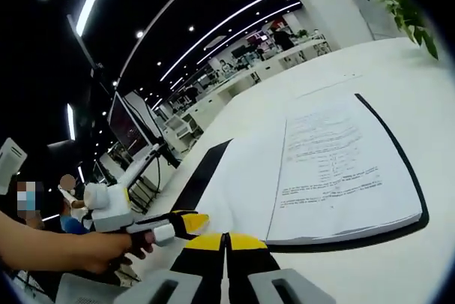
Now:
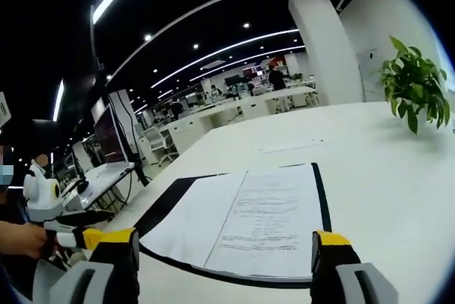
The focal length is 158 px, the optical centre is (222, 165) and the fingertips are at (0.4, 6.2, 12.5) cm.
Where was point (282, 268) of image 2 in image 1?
[376, 212]
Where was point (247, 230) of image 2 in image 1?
[312, 176]
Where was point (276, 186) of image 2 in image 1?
[327, 121]
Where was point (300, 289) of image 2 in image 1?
[412, 233]
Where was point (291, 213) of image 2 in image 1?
[357, 144]
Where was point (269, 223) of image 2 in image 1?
[336, 161]
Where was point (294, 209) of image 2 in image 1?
[359, 139]
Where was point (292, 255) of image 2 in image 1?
[382, 192]
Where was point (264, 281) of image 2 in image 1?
[357, 238]
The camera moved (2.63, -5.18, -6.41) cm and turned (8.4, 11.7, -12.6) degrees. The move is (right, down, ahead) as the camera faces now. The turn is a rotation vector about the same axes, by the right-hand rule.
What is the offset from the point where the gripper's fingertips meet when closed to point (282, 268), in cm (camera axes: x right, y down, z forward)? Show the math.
Match in image 1: (376, 212)
Lens distortion: too large to triangulate
Depth ≈ 17.2 cm
Right of the camera ≈ 8.2 cm
Down from the camera ≈ 14.1 cm
From the fingertips = (right, down, depth) - fingertips = (8.2, 14.1, 17.2) - (0.4, 6.2, 12.5) = (7.8, 7.9, 4.7) cm
If I closed now, would that point be between the fingertips? no
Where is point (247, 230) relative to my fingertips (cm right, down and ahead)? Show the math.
Match in image 1: (312, 176)
Lens distortion: too large to triangulate
Depth ≈ 25.9 cm
Right of the camera ≈ 4.5 cm
Down from the camera ≈ 11.5 cm
From the fingertips = (right, down, depth) - fingertips = (4.5, 11.5, 25.9) - (0.4, 6.2, 12.5) = (4.1, 5.3, 13.4) cm
If I closed now, would that point be between the fingertips? no
